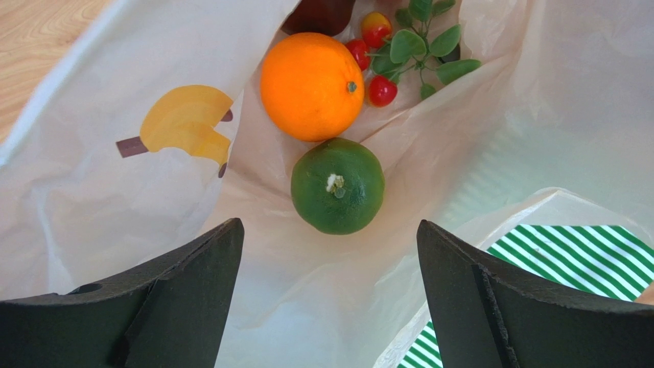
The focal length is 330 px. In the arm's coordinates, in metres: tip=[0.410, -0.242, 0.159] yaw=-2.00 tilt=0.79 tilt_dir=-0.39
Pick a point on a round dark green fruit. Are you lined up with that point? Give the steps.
Round dark green fruit: at (337, 185)
Where the gripper would land if it went straight down: (336, 202)
Offset right in the picture: about 0.001 m
Offset up in the picture: about 0.012 m
Picture right, in the arm's axes = (cos(yaw), sin(yaw)) = (cos(-2.00), sin(-2.00)) = (-0.416, -0.909)
Picture up, in the arm's axes = (-sin(yaw), cos(yaw)) = (0.909, -0.416)
Move = offset right * picture right + offset up * picture up = 0.001 * (-0.416, -0.909) + 0.012 * (0.909, -0.416) = (0.010, -0.006) m
New position = tip + move = (0.410, -0.242) + (0.010, -0.006) = (0.420, -0.248) m
Length of the move = sqrt(0.010^2 + (-0.006)^2) = 0.012 m
Lined up (within 0.02 m)? 0.012 < 0.02, so yes
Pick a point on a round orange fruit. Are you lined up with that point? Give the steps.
Round orange fruit: at (311, 86)
Where the gripper would land if it went straight down: (336, 202)
Offset right in the picture: about -0.016 m
Offset up in the picture: about 0.078 m
Picture right, in the arm's axes = (cos(yaw), sin(yaw)) = (cos(-2.00), sin(-2.00)) = (-0.416, -0.909)
Picture up, in the arm's axes = (-sin(yaw), cos(yaw)) = (0.909, -0.416)
Move = offset right * picture right + offset up * picture up = -0.016 * (-0.416, -0.909) + 0.078 * (0.909, -0.416) = (0.078, -0.018) m
New position = tip + move = (0.410, -0.242) + (0.078, -0.018) = (0.488, -0.260) m
Length of the move = sqrt(0.078^2 + (-0.018)^2) = 0.080 m
Lined up (within 0.02 m)? 0.080 >= 0.02, so no
